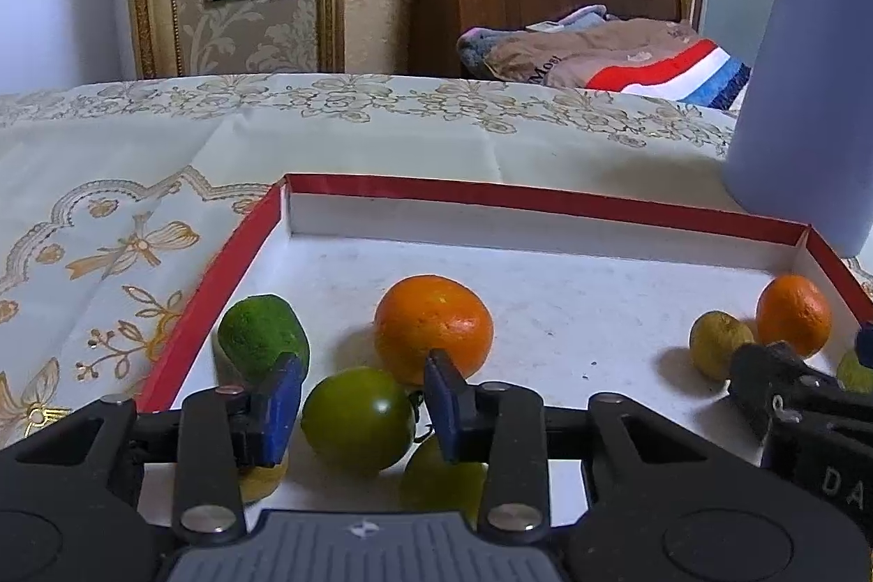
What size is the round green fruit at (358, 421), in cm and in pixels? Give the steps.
True span ≈ 3.3 cm
Edges: (310, 446), (407, 397)
Apparent span = √((407 - 310)² + (446 - 397)²) = 109 px
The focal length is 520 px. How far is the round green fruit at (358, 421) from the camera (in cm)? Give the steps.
Distance from the camera = focal length · true span / apparent span = 520 · 3.3 / 109 = 15.7 cm
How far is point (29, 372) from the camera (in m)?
0.19
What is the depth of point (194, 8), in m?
0.76
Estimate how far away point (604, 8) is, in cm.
140.1
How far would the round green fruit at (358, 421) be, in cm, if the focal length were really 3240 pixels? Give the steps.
Distance from the camera = focal length · true span / apparent span = 3240 · 3.3 / 109 = 98.1 cm
